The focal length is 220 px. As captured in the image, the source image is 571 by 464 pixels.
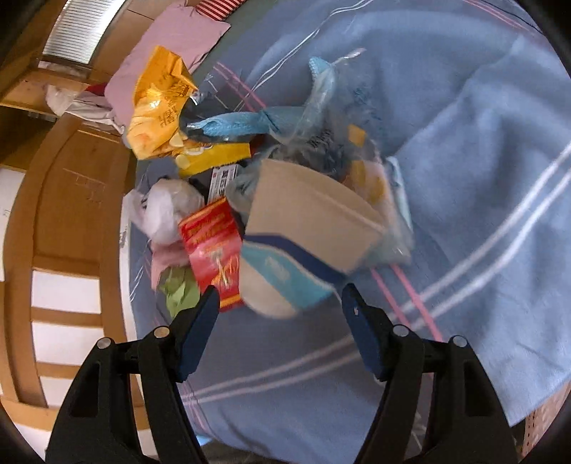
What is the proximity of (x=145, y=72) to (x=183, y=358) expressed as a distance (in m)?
0.197

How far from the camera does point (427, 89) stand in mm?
118

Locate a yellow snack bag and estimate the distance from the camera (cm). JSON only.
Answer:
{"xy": [161, 104], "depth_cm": 14.3}

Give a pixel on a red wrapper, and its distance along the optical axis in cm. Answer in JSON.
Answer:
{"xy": [212, 246], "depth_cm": 18.6}

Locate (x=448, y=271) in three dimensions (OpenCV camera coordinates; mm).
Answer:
(100, 25, 104)

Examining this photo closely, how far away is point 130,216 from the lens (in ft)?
0.754

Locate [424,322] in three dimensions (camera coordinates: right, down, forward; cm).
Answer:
(8.9, 5.7, 10.9)

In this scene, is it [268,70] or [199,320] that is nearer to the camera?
[199,320]

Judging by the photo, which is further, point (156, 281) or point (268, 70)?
point (268, 70)

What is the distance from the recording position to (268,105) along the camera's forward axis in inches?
9.12

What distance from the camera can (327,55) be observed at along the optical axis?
185 millimetres

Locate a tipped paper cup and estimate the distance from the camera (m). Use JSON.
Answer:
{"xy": [307, 214], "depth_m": 0.112}

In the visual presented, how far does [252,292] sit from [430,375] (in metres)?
0.135

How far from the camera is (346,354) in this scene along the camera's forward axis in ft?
0.451

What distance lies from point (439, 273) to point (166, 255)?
24.8 centimetres

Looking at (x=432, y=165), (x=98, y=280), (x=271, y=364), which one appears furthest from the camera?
(x=98, y=280)

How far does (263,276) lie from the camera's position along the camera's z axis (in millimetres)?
134

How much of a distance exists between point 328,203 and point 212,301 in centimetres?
7.6

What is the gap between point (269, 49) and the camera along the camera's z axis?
0.257 m

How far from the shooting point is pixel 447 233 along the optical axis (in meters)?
0.107
